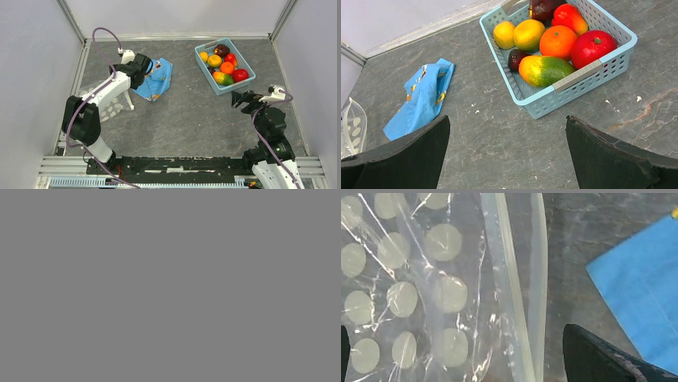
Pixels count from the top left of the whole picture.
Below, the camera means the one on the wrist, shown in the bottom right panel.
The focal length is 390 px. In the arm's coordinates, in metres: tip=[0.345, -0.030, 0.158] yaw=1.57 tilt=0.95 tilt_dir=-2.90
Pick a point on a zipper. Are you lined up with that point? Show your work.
Zipper: at (507, 256)
Where the gripper would land if lowered straight down: (515, 316)
Offset right in the picture ≈ 0.010 m (measured parallel to the ground, though from here the point appears left of the landing spot)
Offset up in the picture ≈ 0.036 m
Picture right, in the arm's axes = (cos(yaw), sin(yaw)) = (cos(1.57), sin(1.57)) = (0.001, 1.000)
Picture up, in the arm's axes = (-sin(yaw), cos(yaw)) = (-1.000, 0.001)
Move = offset right · picture right + offset up · picture up = 0.010 · (0.001, 1.000) + 0.036 · (-1.000, 0.001) = (-0.036, 0.010) m
Target = tip + move = (0.345, -0.030) + (-0.036, 0.010) = (0.309, -0.020) m
Length of the move = √((-0.036)² + 0.010²) = 0.037 m
Lined up (within 0.02 m)? 0.037 ≥ 0.02, so no
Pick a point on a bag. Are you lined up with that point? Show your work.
Bag: at (455, 335)
Where the gripper would land if lowered straight down: (515, 316)
Offset right in the picture ≈ -0.048 m
Offset up in the picture ≈ -0.014 m
Picture right, in the arm's axes = (cos(yaw), sin(yaw)) = (cos(1.57), sin(1.57)) = (0.001, 1.000)
Picture up, in the arm's axes = (-sin(yaw), cos(yaw)) = (-1.000, 0.001)
Move = offset right · picture right + offset up · picture up = -0.048 · (0.001, 1.000) + (-0.014) · (-1.000, 0.001) = (0.014, -0.048) m
Target = tip + move = (0.345, -0.030) + (0.014, -0.048) = (0.359, -0.078) m
Length of the move = √(0.014² + (-0.048)²) = 0.050 m
Lined up (within 0.02 m)? 0.050 ≥ 0.02, so no
